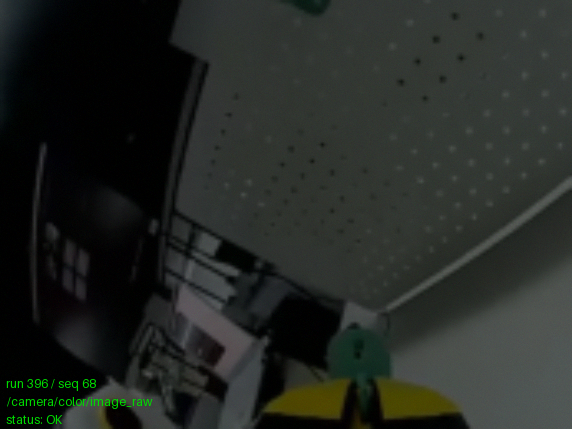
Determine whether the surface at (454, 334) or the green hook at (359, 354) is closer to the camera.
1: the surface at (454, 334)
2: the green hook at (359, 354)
2
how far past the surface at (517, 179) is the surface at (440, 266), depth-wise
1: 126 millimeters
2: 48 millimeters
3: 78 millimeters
1
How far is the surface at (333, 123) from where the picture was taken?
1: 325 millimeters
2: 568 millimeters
1
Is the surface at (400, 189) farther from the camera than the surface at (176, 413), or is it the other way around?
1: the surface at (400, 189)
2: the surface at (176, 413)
2
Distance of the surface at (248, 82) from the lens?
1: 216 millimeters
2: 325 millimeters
2
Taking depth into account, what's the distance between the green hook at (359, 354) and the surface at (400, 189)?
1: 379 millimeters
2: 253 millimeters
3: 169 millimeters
2
